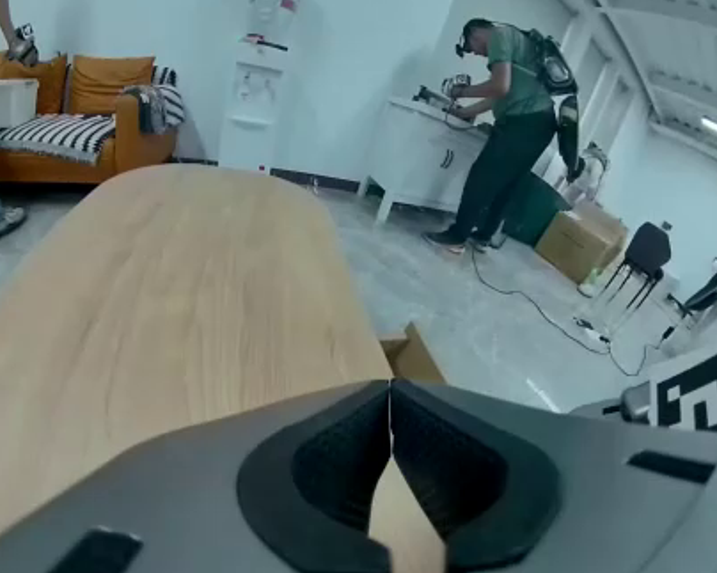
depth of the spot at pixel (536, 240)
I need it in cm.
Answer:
221.8cm
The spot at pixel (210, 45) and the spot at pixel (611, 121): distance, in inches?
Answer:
186.8in
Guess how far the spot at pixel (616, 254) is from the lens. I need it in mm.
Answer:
1950mm
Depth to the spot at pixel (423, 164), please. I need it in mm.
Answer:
1547mm
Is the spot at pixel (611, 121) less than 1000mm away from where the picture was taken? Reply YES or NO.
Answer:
NO
